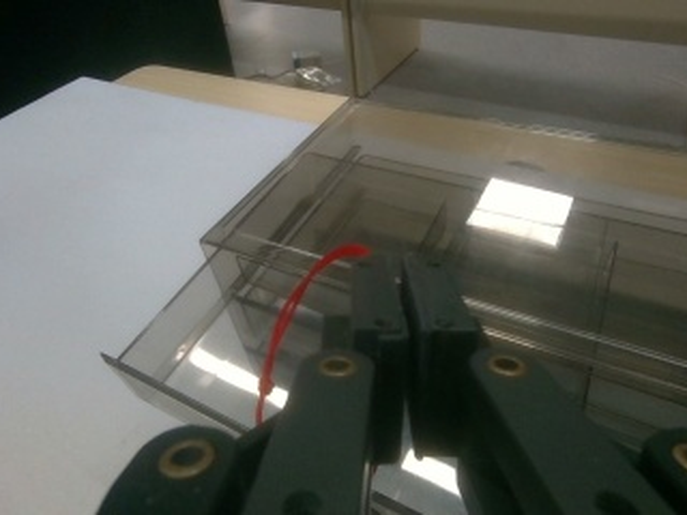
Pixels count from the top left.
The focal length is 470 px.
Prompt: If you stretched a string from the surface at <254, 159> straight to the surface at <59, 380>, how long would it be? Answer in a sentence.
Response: My estimate is 23.6 centimeters.

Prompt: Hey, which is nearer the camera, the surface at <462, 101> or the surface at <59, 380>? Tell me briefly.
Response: Closer: the surface at <59, 380>

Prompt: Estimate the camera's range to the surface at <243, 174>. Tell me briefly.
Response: Close to 41.2 centimeters.

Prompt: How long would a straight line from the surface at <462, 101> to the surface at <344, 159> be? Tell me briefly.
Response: Close to 162.2 centimeters.

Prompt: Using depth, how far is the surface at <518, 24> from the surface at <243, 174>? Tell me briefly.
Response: ~129.1 centimeters

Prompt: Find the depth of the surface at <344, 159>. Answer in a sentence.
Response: I'd estimate 26.6 centimeters.

